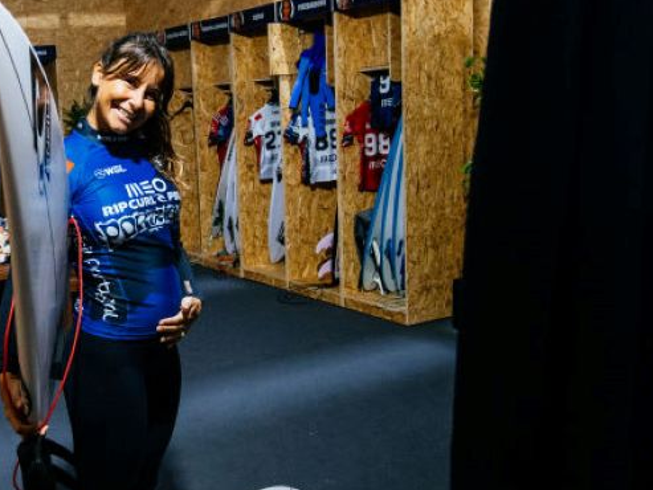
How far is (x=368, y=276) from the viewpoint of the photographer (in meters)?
4.86

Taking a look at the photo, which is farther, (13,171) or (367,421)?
(367,421)

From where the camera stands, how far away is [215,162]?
618 cm

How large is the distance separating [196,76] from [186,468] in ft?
12.2

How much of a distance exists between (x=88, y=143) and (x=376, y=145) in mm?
3214

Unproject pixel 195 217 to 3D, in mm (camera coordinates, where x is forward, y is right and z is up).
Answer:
(6471, -1161, 245)

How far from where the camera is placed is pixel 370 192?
15.7ft

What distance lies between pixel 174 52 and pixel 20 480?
5.03m

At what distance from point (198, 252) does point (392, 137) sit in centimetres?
254

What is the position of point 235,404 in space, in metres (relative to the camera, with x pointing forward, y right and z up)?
(3.45, -0.43, -0.71)

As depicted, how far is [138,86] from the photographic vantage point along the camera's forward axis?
157 cm

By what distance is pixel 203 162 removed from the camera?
6.17 m

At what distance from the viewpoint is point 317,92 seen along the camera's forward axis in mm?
5025

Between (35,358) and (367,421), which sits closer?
(35,358)

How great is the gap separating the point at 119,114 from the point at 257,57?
421 cm

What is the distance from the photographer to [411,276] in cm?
450

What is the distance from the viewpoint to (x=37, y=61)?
5.04ft

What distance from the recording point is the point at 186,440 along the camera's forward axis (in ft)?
10.1

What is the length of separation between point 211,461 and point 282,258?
283 centimetres

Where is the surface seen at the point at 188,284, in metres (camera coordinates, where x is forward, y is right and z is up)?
(1.80, -0.34, -0.09)
